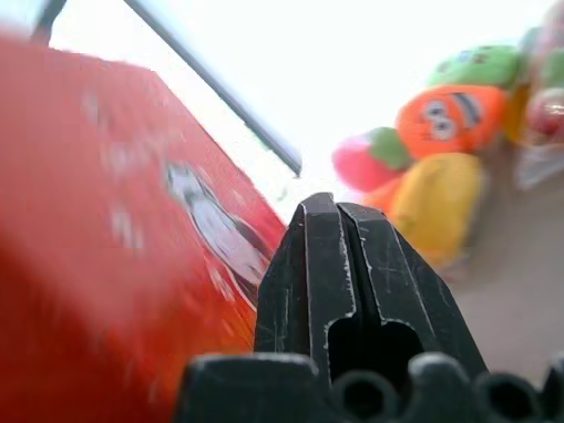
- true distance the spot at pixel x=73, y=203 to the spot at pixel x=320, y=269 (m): 0.07
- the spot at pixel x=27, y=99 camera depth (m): 0.12
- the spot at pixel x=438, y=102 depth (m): 0.36
